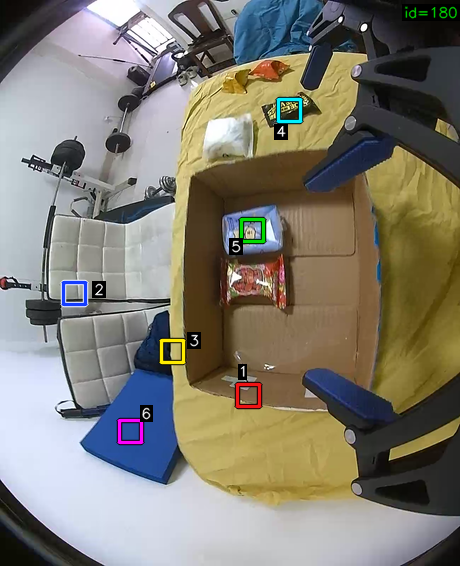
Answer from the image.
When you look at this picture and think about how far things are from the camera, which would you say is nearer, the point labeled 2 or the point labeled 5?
point labeled 5
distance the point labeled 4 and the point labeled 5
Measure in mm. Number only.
286
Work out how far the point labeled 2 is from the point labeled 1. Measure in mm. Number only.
822
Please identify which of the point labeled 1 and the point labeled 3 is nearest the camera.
point labeled 1
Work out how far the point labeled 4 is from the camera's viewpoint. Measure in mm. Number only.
335
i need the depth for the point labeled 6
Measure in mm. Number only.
447
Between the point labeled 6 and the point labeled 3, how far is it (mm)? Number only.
319
